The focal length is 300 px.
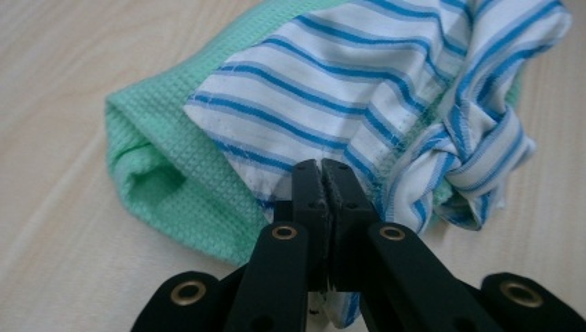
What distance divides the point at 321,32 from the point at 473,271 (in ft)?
0.342

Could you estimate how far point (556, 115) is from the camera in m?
0.144

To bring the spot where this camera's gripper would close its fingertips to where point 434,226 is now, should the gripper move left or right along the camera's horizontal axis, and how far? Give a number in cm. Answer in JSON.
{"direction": "right", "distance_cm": 4.7}

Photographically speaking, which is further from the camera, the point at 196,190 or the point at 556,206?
the point at 556,206

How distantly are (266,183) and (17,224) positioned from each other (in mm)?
95

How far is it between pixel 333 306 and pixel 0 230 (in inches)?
4.73

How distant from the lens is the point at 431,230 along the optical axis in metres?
0.118

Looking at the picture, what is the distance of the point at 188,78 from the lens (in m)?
0.094

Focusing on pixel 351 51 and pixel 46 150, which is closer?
pixel 351 51

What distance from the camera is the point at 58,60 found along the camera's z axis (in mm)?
135

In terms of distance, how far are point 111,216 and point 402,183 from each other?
104mm

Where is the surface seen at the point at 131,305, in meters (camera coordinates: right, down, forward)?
(-0.055, 0.047, 0.102)

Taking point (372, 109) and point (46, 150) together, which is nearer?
point (372, 109)

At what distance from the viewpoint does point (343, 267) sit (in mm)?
76

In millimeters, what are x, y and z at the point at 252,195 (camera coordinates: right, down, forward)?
(-13, 9, 93)

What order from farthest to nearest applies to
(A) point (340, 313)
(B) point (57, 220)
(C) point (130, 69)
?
(C) point (130, 69)
(B) point (57, 220)
(A) point (340, 313)

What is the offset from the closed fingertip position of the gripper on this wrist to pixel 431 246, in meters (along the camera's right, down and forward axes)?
(0.044, 0.024, 0.003)

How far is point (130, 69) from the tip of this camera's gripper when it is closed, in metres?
0.101

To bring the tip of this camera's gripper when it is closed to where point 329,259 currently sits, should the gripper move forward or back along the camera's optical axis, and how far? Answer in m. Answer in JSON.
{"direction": "back", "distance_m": 0.035}

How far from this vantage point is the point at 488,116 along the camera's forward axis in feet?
0.298

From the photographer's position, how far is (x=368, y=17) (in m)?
0.097

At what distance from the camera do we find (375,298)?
68mm

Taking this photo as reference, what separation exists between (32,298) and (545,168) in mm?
208

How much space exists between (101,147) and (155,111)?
0.150ft

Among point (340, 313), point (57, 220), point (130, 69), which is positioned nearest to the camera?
point (340, 313)

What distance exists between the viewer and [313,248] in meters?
0.076

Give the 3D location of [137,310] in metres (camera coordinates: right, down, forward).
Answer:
(-0.053, 0.049, 0.101)
